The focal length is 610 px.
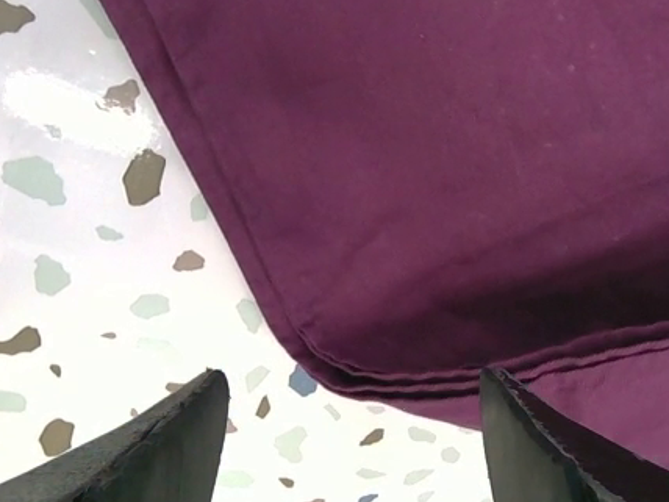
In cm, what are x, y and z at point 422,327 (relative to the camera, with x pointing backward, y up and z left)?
(-25.1, -3.2, -3.7)

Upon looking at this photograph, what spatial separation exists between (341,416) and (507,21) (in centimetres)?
17.2

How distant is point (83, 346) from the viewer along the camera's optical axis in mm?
235

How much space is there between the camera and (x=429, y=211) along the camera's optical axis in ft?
0.750

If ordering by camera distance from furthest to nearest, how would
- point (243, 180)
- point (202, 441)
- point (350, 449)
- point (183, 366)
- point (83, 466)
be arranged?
point (350, 449) > point (183, 366) > point (243, 180) > point (202, 441) > point (83, 466)

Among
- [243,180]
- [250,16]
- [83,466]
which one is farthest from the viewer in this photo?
[243,180]

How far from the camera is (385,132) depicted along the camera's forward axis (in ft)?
0.699

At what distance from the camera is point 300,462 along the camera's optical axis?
0.906 feet

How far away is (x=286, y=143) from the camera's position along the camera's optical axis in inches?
8.28

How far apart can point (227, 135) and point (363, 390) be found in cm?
11.8

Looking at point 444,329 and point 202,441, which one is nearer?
point 202,441

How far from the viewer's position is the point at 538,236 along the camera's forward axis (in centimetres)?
24.0

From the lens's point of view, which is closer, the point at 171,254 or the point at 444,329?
the point at 171,254

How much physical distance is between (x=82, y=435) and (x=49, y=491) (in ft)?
0.617

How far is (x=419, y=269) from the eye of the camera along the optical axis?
9.41 inches

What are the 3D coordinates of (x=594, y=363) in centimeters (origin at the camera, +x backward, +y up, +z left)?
(-23.3, -4.5, -10.4)

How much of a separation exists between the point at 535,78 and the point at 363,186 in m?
0.071

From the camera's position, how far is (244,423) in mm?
262

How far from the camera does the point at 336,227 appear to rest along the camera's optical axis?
8.92 inches

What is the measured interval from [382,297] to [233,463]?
0.103 metres

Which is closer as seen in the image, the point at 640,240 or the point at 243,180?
the point at 243,180

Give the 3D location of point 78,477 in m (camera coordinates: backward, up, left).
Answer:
(-0.087, -0.032, 0.036)

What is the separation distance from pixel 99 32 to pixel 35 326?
4.23 inches
